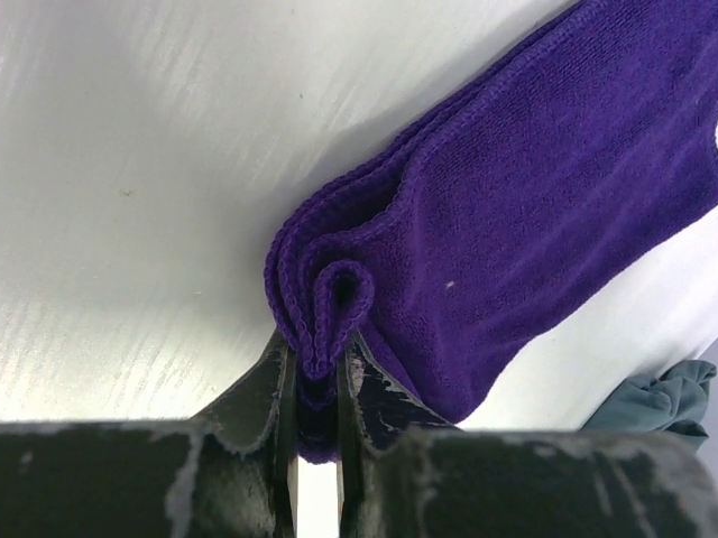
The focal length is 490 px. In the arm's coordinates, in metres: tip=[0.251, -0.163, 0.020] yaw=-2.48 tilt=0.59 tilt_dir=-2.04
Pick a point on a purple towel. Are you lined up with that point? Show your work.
Purple towel: pixel (451, 247)
Going straight down, the gripper lands at: (298, 307)
Error right in the image ≈ 0.057 m
Error up in the image ≈ 0.009 m
Image right, in the arm's axes = (cos(yaw), sin(yaw)) = (cos(-2.48), sin(-2.48)) = (-0.789, -0.614)
Image up, in the arm's axes = (-sin(yaw), cos(yaw)) = (0.614, -0.789)
Move = error right × image right + error up × image up = 0.057 × (-0.789, -0.614) + 0.009 × (0.614, -0.789) = (-0.039, -0.042) m
Goal = tip + move = (0.251, -0.163) + (-0.039, -0.042) = (0.212, -0.205) m
Distance to move = √((-0.039)² + (-0.042)²) = 0.057 m
Lined up (within 0.02 m)? 0.057 ≥ 0.02, so no
